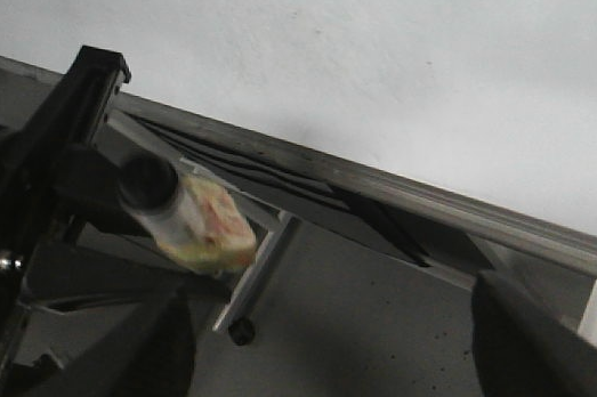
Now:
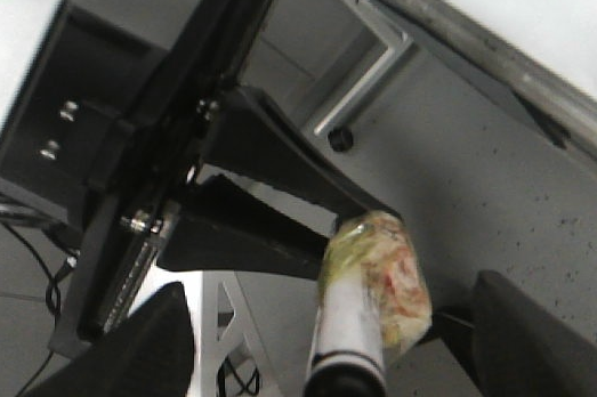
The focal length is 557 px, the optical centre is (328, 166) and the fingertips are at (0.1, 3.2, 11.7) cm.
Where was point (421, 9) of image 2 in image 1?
[252, 146]
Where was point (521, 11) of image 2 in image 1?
[316, 125]
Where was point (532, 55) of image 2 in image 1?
[335, 154]
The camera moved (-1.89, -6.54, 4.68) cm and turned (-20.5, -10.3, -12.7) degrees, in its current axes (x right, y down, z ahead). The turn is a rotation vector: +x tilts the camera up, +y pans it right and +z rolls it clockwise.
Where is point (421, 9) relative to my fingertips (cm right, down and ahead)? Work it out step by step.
Same point in image 1: (252, 146)
Lens distortion: small
Corrected for the turn = (252, 146) rotated by (20.5, 10.3, 12.7) degrees = (381, -70)
Disparity in y = -70 - 9 = -79 px
Pixels from centre = -70 - 166 = -236 px
Depth = (focal length * move down - pixels from centre * move ahead) / disparity = (557 * (-6.54) - (-236) * 4.68) / (-79) = (-3642.78 - (-1104.48)) / (-79) = -2538.3 / (-79) = 32.1 cm
Right of the camera = (x - centre x) * depth / focal length = (421 - 328) * 32.1 / 557 = 5.4 cm
Down from the camera = (y - centre y) * depth / focal length = (9 - 166) * 32.1 / 557 = -9.0 cm
Offset = (right, down, depth) - fingertips = (5.4, -9.0, 32.1) - (0.1, 3.2, 11.7) = (5.3, -12.2, 20.4) cm
If I closed now, would that point be between the fingertips? no
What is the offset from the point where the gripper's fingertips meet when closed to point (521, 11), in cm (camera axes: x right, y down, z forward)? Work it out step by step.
Same point in image 1: (316, 125)
Lens distortion: small
Corrected for the turn = (316, 125) rotated by (20.5, 10.3, 12.7) degrees = (455, -81)
Disparity in y = -81 - 11 = -92 px
Pixels from centre = -81 - 166 = -247 px
Depth = (focal length * move down - pixels from centre * move ahead) / disparity = (557 * (-6.54) - (-247) * 4.68) / (-92) = (-3642.78 - (-1155.96)) / (-92) = -2486.82 / (-92) = 27.0 cm
Right of the camera ~ 9.2 cm
Down from the camera ~ -7.4 cm
Offset = (right, down, depth) - fingertips = (9.2, -7.4, 27.0) - (0.1, 3.2, 11.7) = (9.1, -10.6, 15.3) cm
If I closed now, would that point be between the fingertips? no
